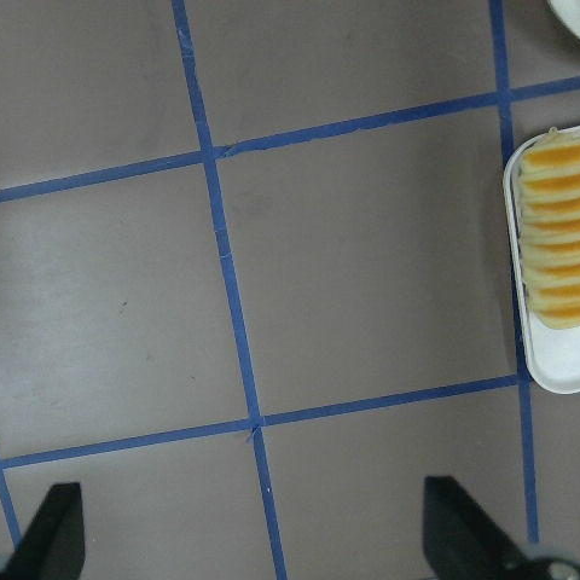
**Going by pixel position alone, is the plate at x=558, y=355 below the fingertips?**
No.

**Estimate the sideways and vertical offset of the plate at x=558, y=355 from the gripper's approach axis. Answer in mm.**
Move the gripper 289 millimetres right and 35 millimetres down.

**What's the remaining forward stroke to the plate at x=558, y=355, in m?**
0.322 metres or so.

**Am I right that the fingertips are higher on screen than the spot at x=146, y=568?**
Yes.

